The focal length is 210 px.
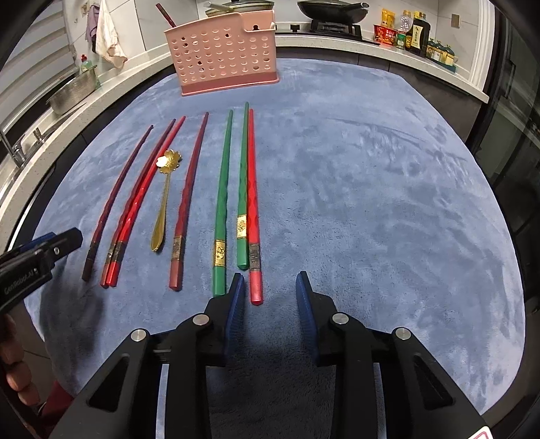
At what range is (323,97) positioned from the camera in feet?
0.902

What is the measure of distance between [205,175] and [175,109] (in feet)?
0.676

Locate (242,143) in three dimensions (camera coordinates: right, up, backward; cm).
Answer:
(-2.9, 8.0, -21.3)

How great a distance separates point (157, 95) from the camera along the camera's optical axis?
37.7 cm

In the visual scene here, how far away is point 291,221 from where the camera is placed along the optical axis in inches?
6.06

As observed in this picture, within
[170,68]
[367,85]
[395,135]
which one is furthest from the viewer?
[170,68]

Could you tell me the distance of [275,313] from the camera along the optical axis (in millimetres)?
118

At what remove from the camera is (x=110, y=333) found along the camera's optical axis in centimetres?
10.9

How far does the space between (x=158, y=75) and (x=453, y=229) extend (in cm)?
85.0

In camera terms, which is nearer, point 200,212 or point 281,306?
point 281,306

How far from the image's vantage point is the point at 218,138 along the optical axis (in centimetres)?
22.5

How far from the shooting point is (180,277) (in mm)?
132

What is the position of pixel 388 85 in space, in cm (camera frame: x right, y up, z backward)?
(24.8, 28.6, -32.8)

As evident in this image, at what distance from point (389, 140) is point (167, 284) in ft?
0.872

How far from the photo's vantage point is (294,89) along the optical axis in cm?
29.9

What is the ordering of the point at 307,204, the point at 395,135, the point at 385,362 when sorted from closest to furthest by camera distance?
the point at 385,362
the point at 307,204
the point at 395,135

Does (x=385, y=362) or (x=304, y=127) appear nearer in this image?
(x=385, y=362)

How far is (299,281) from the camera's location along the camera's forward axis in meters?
0.112

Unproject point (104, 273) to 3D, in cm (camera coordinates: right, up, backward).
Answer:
(-14.2, -4.4, -13.6)

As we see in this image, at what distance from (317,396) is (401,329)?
0.212ft

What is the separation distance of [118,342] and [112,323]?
0.017 m

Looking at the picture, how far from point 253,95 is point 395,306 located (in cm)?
32.6

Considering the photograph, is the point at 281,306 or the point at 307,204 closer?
the point at 281,306
